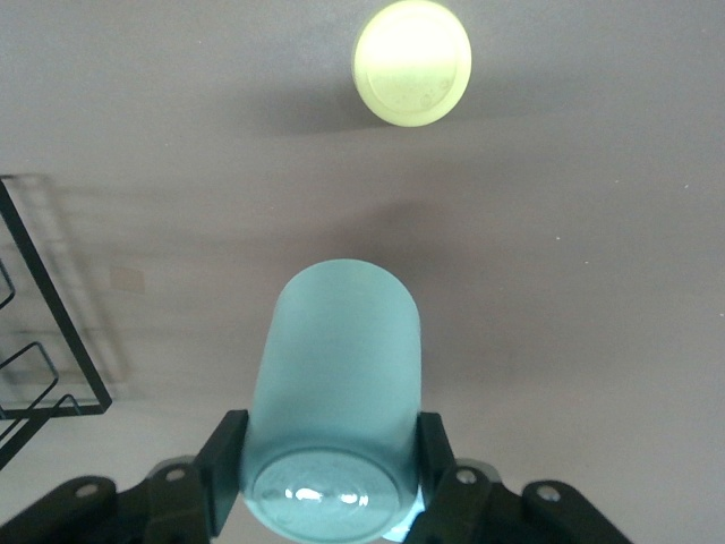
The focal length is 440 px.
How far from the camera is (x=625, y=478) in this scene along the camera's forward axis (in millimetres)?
442

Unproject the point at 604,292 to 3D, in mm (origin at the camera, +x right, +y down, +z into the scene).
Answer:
(191, 15, 349)

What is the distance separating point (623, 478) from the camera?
1.450 feet

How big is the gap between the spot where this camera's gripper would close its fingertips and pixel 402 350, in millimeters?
40

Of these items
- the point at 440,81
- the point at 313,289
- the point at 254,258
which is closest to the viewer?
the point at 313,289

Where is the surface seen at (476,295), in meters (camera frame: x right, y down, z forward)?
(0.091, 0.018, 0.358)

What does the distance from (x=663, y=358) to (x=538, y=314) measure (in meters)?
0.120

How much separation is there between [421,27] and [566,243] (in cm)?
20.5

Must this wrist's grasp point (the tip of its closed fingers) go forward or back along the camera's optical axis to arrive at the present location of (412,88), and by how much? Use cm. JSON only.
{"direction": "forward", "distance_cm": 4.9}

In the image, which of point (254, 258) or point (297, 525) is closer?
point (297, 525)

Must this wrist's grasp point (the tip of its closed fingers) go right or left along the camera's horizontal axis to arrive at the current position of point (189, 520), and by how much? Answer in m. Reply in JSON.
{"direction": "left", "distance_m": 0.026}

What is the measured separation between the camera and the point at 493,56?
27.9 centimetres

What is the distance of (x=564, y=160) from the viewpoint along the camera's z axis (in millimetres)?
305

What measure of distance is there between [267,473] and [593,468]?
42.7cm

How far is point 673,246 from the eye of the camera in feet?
1.075

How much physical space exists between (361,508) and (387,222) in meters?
0.230

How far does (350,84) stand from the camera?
0.292 m

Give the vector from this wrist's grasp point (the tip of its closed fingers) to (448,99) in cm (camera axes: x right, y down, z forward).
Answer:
(5.2, -14.6, 5.2)

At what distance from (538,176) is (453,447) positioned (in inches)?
10.89

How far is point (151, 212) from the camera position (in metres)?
0.344

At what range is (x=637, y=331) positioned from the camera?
0.363 metres

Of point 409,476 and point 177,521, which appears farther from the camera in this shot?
point 409,476

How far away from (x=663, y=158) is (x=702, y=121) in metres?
0.030

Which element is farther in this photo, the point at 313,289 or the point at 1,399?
the point at 1,399

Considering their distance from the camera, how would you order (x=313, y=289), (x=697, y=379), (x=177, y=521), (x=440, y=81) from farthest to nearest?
(x=697, y=379) → (x=440, y=81) → (x=313, y=289) → (x=177, y=521)

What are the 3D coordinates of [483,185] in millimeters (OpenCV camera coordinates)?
(85, -64, 317)

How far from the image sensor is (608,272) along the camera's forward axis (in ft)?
1.118
